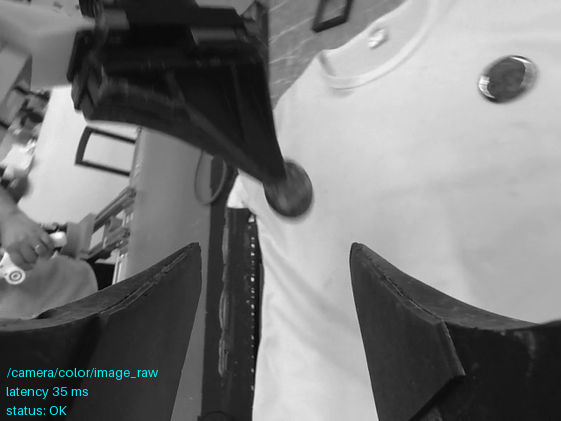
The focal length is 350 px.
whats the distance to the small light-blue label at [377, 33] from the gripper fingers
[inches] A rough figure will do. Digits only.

16

